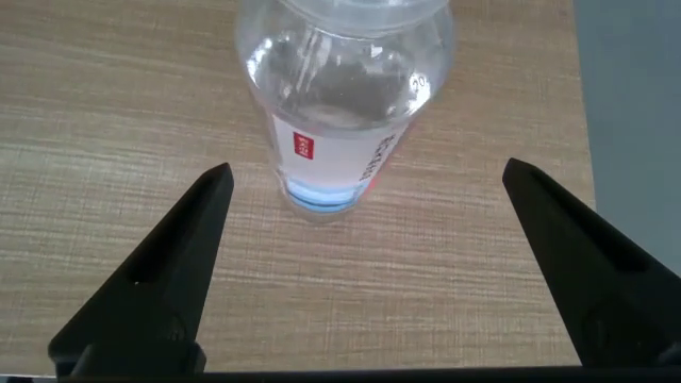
camera range to the surface at (353, 209) ... 239mm
distance from camera to the surface at (412, 204) ... 243mm
measured depth of the surface at (162, 85) ... 246mm
true distance the surface at (412, 204) to the surface at (575, 133) ... 149mm
